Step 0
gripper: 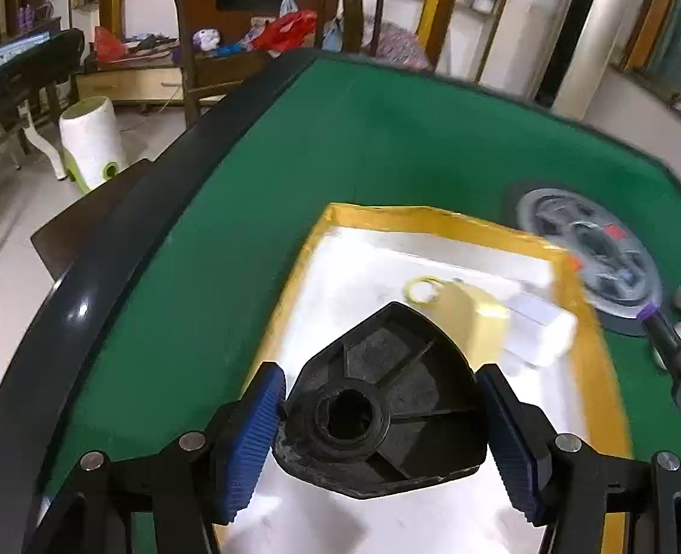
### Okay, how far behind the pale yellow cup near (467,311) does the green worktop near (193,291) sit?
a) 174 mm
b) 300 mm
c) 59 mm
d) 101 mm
c) 59 mm

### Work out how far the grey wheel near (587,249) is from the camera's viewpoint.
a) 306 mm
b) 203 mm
a) 306 mm

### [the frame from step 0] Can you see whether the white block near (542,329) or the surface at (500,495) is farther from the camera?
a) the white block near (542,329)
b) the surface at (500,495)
a) the white block near (542,329)

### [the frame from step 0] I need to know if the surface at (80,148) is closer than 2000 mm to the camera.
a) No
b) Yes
b) Yes

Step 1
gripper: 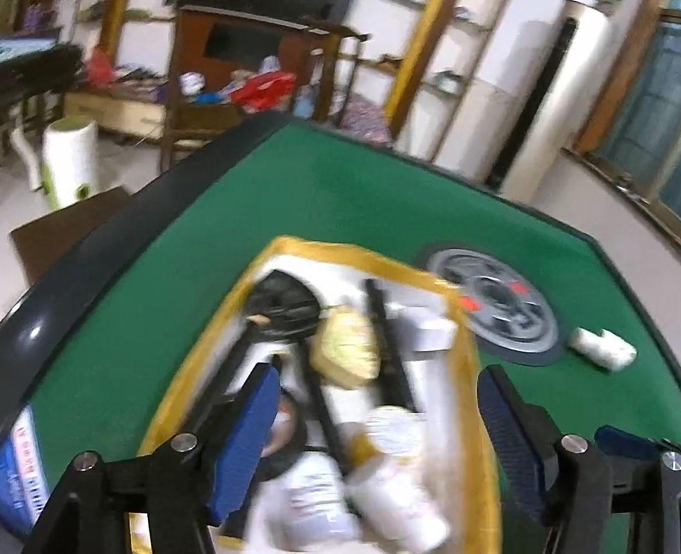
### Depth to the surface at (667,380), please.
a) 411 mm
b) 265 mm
a) 411 mm

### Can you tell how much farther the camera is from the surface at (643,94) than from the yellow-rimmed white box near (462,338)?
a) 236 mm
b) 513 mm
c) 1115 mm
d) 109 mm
c) 1115 mm

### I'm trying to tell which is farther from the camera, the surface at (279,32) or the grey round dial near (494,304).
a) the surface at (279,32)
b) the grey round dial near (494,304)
a) the surface at (279,32)

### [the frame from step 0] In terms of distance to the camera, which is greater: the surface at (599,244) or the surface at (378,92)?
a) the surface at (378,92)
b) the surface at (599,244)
a) the surface at (378,92)

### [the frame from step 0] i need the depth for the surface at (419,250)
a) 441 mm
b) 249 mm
b) 249 mm

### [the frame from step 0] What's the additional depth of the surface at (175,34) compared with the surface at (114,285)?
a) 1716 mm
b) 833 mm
a) 1716 mm

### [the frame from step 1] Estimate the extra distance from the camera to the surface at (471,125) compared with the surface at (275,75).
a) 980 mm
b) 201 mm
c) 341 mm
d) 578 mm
c) 341 mm

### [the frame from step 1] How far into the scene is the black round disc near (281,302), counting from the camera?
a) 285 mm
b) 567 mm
a) 285 mm

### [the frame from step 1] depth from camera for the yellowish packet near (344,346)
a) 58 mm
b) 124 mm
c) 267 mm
c) 267 mm

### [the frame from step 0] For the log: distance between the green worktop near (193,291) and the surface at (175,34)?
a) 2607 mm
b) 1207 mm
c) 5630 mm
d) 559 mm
a) 2607 mm

